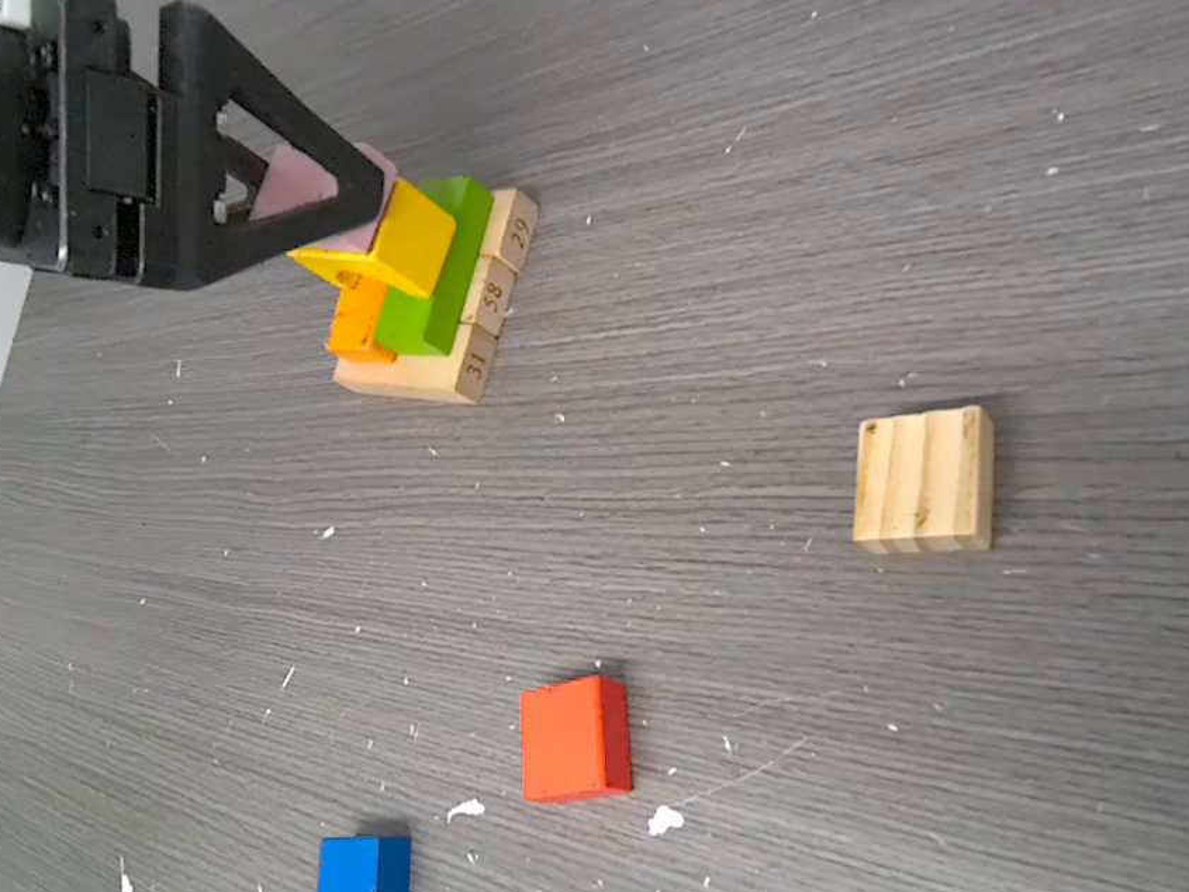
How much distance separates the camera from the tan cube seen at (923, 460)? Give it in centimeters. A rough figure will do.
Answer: 22 centimeters
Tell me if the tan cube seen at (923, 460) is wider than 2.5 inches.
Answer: no
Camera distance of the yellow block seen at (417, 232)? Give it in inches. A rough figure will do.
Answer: 13 inches
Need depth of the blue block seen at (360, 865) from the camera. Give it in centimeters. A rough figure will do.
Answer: 32 centimeters
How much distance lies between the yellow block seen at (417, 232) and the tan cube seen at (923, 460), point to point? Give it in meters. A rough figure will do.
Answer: 0.19 meters
